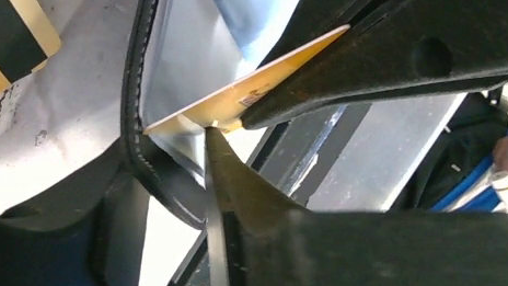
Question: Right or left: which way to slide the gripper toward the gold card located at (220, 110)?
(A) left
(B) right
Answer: B

